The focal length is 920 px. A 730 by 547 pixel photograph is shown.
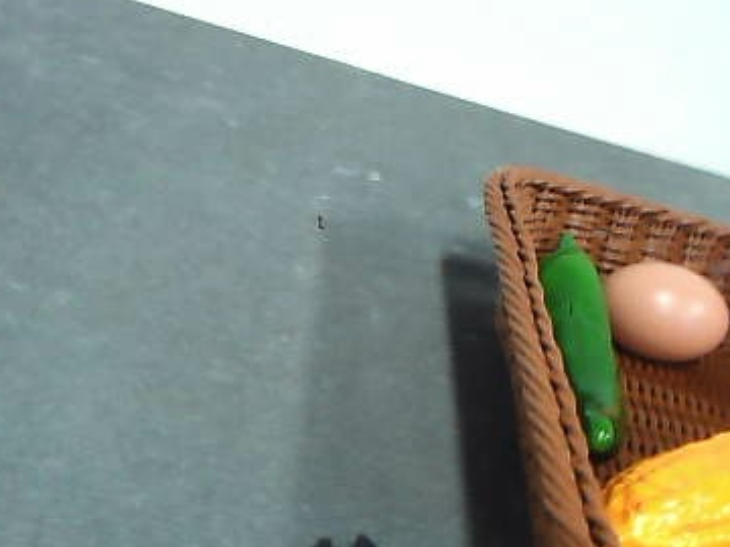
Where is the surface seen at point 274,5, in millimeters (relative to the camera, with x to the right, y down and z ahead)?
(-69, -204, 718)

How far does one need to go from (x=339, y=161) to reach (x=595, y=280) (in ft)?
0.693

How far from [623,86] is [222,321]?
0.484 meters

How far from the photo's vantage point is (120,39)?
0.634 m

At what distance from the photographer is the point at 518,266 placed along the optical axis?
35.1cm

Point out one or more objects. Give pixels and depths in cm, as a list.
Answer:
- green pod (580,337): 37.1 cm
- peach-coloured egg (666,313): 41.2 cm
- basket (558,462): 25.1 cm

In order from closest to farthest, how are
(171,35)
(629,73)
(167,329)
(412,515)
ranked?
1. (412,515)
2. (167,329)
3. (171,35)
4. (629,73)

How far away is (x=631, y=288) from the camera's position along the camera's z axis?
419 mm

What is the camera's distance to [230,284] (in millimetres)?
406

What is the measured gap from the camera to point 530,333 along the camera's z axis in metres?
0.310

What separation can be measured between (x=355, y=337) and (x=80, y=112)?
0.225m

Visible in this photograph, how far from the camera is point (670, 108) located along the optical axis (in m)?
0.759

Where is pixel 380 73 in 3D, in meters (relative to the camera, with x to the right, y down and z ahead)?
(0.012, -0.158, 0.745)

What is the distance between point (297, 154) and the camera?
0.555m

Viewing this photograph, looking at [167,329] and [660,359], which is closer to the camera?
[167,329]

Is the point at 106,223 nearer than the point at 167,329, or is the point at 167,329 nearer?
the point at 167,329

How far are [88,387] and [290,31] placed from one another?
1.537ft

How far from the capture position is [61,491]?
275 mm
